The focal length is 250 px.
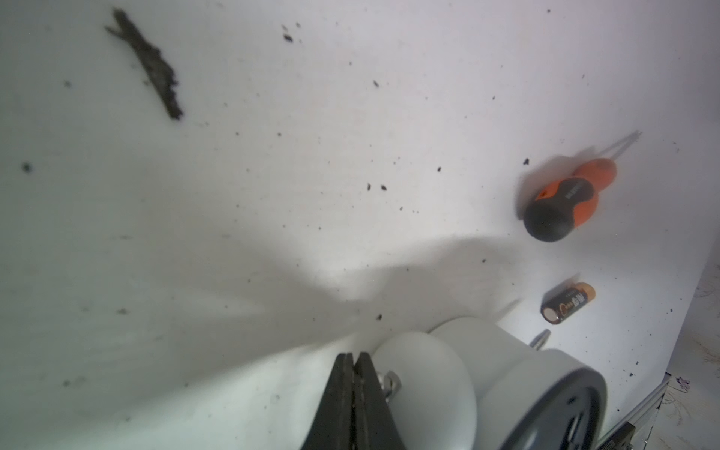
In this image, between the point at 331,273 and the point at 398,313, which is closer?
the point at 331,273

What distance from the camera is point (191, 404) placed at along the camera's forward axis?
0.088 meters

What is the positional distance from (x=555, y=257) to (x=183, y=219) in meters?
0.226

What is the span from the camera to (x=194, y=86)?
0.069 metres

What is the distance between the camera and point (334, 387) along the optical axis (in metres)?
0.075

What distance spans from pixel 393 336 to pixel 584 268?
193 millimetres

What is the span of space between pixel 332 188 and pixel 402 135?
0.035 metres

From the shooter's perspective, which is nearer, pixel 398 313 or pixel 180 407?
pixel 180 407

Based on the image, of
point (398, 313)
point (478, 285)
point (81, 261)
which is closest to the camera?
point (81, 261)

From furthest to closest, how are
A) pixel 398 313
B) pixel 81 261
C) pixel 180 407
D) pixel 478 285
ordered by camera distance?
pixel 478 285, pixel 398 313, pixel 180 407, pixel 81 261

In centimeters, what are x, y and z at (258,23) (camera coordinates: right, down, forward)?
(-2.8, -5.3, 7.2)

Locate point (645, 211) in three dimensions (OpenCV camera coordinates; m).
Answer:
(0.283, -0.009, 0.245)

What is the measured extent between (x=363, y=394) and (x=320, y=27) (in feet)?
0.345

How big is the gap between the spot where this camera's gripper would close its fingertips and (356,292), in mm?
26

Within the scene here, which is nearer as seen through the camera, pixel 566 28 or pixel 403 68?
pixel 403 68

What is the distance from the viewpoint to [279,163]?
8.3 centimetres

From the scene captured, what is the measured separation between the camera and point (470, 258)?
13.7 centimetres

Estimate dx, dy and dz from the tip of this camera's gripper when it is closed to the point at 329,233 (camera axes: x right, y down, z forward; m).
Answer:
(-0.010, -0.046, 0.001)

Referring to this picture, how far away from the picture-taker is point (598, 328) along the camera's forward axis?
258mm

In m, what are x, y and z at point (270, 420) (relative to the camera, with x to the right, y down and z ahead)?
(-0.035, 0.077, 0.104)

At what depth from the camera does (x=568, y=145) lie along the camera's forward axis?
0.157 metres

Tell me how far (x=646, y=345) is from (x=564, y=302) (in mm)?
348

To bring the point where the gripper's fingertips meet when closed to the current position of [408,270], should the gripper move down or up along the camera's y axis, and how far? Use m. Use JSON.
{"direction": "up", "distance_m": 0.029}

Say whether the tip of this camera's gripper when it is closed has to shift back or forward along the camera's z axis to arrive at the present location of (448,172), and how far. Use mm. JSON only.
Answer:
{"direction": "forward", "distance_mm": 21}

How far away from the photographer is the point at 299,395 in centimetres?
10.8

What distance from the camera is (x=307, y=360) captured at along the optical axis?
10.6cm
